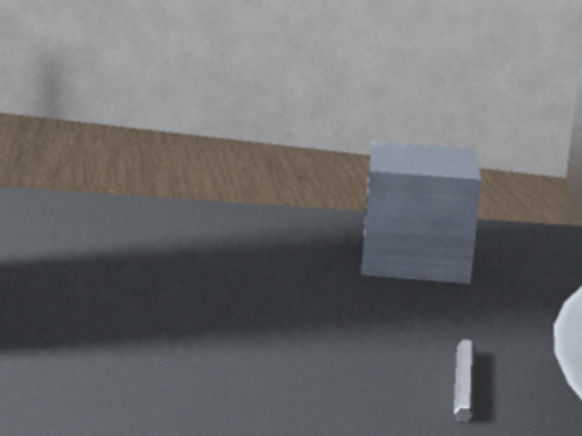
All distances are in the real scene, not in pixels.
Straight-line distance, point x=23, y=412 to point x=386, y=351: 126 millimeters.
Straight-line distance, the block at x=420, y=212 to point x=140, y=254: 110 millimeters.
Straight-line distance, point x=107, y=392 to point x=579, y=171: 1808 millimeters.
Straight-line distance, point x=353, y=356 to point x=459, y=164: 109 millimeters.
